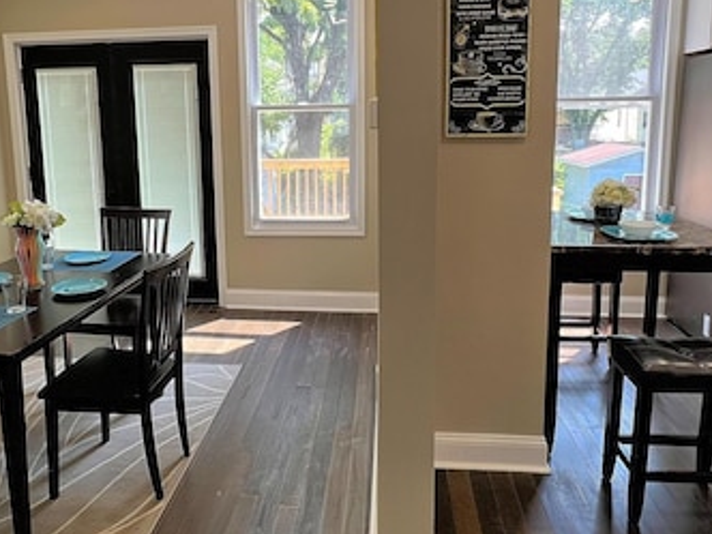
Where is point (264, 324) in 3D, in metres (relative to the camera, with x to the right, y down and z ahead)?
(-0.65, 0.38, 4.10)

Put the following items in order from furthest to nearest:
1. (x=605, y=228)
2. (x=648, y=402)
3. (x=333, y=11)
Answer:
(x=333, y=11) → (x=605, y=228) → (x=648, y=402)

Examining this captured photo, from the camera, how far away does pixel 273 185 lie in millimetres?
4204

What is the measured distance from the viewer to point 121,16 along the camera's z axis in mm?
3873

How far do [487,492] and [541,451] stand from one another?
293 millimetres

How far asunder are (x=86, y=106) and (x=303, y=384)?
271 centimetres

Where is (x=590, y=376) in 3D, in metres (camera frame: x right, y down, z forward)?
(1.30, 0.58, 3.37)

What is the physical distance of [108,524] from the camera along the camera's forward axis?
7.21 ft

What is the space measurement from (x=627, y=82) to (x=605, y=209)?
5.12 feet

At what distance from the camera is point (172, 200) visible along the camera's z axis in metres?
4.32

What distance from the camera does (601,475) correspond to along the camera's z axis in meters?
2.50

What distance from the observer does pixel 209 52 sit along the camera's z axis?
12.9 ft

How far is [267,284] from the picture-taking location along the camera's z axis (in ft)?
14.3

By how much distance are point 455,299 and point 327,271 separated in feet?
6.73

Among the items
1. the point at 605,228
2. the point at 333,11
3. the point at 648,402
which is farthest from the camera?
the point at 333,11

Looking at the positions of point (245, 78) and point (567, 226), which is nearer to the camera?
point (567, 226)

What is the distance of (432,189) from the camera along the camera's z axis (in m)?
1.30

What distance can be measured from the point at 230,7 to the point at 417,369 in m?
3.33

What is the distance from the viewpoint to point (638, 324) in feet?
13.2

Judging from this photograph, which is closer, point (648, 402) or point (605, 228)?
point (648, 402)

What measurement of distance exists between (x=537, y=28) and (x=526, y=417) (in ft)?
5.05

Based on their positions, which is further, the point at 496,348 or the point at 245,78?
the point at 245,78

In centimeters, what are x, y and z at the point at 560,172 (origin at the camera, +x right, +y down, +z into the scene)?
(143, -69, 404)
